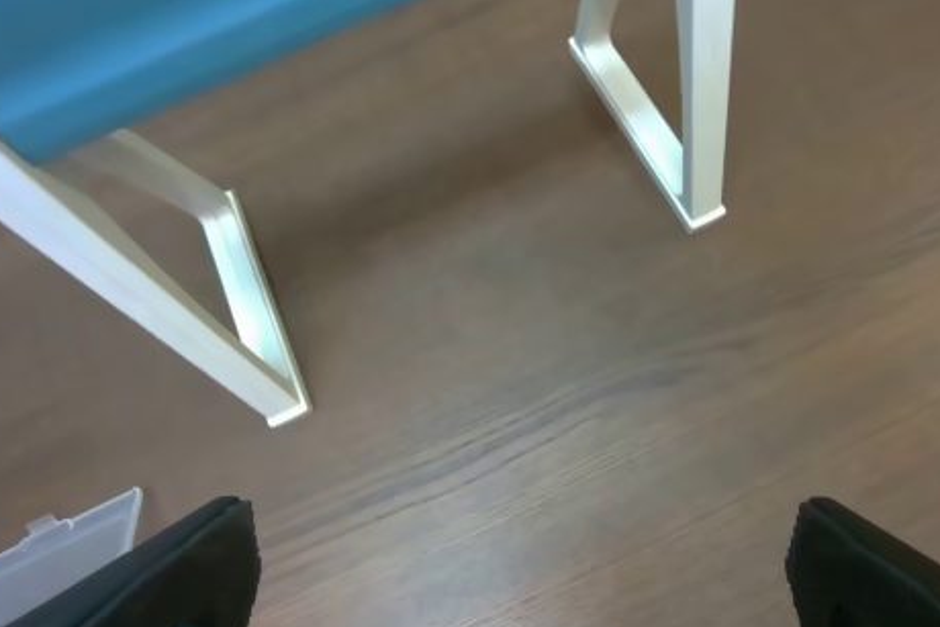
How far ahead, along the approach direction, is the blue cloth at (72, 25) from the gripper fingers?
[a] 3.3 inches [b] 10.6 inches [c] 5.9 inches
c
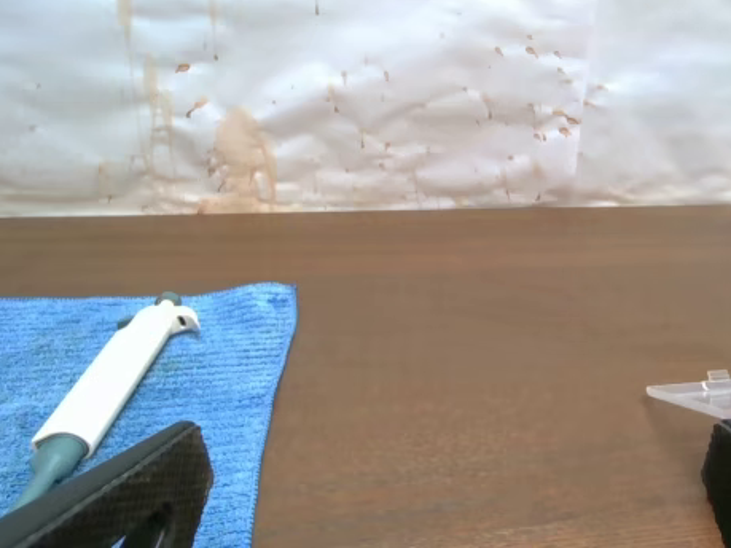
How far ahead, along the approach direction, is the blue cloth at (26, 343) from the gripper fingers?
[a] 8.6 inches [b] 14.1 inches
a
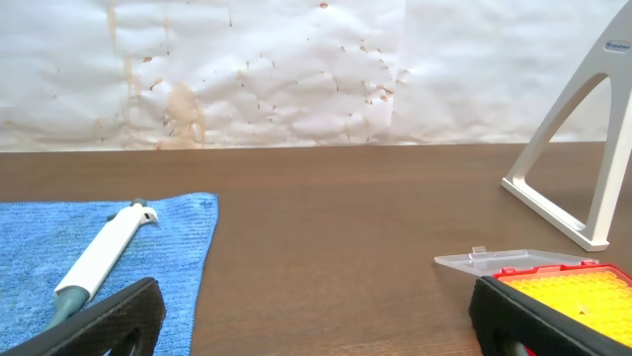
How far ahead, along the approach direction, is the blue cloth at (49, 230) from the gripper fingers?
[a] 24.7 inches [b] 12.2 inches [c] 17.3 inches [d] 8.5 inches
d
